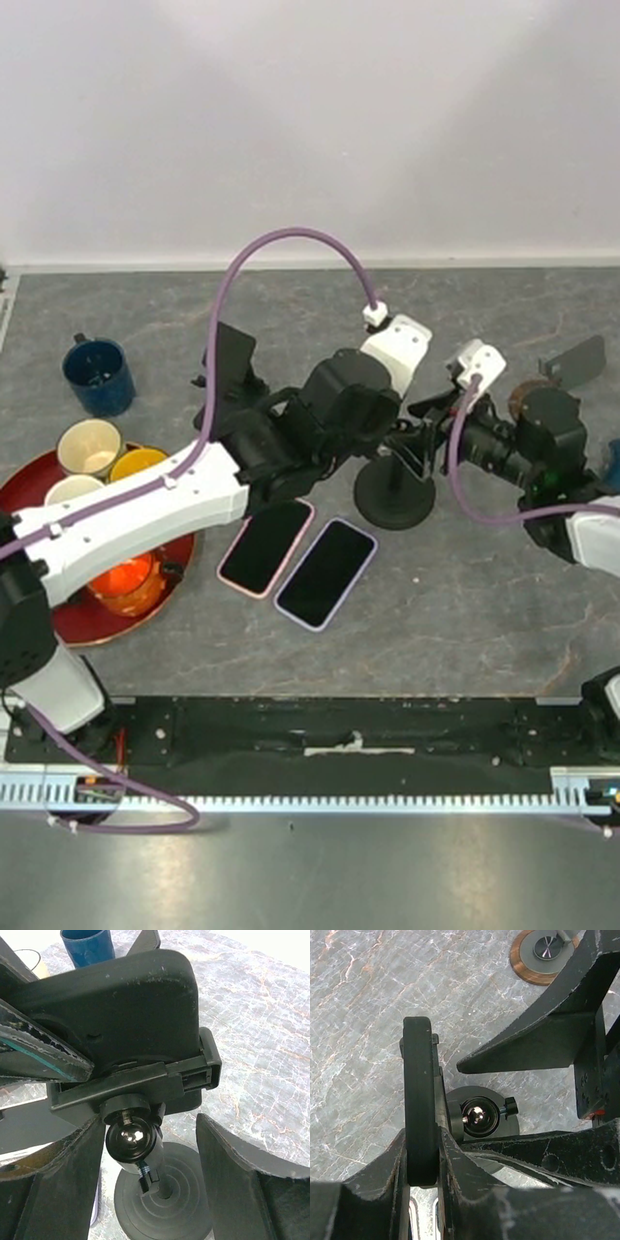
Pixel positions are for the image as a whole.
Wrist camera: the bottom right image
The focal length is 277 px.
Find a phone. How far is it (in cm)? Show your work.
Location: (420, 1085)
Edges: (416, 1017), (425, 1185)
Apparent size = √((425 − 416)² + (1185 − 1017)²) = 168 px
Real size ≈ 6.9 cm
Depth = focal length × real size / apparent size = 277 × 6.9 / 168 = 11.4 cm
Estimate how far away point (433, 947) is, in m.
0.404
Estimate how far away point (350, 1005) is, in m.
0.404
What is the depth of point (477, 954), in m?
0.393
